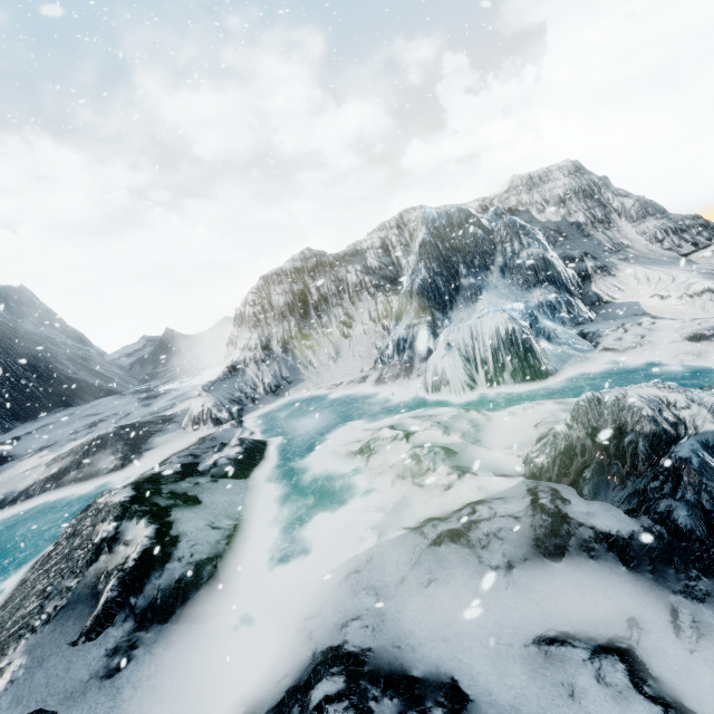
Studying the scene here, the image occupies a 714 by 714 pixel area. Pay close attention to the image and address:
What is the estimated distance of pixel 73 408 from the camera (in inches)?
934

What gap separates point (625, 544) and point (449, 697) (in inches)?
83.4

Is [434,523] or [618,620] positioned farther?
[434,523]

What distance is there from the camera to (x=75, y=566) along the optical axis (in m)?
5.04

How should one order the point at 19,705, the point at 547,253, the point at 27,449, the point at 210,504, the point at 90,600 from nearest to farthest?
the point at 19,705 → the point at 90,600 → the point at 210,504 → the point at 547,253 → the point at 27,449

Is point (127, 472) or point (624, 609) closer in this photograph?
point (624, 609)

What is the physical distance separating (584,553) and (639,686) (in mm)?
1164

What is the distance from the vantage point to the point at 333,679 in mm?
2727

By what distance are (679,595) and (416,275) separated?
39.2 ft

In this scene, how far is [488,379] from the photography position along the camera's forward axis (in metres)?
8.28

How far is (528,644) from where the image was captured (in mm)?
2879

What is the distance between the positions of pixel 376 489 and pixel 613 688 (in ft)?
11.8

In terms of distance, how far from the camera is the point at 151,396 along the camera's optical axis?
20.2 metres

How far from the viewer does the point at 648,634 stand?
9.06 ft

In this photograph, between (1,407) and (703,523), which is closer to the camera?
(703,523)

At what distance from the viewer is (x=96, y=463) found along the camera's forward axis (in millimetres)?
10570

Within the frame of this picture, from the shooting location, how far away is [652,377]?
279 inches

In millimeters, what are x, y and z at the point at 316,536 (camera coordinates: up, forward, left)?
(-2600, 5184, 591)

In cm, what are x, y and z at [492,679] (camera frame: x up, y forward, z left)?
(-246, 271, -103)

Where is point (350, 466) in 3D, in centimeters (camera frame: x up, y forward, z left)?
(-205, 667, 11)

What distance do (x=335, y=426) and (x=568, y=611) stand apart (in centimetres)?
640

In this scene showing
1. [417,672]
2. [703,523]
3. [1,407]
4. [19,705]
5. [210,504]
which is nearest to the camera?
[417,672]

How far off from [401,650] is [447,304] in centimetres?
1072
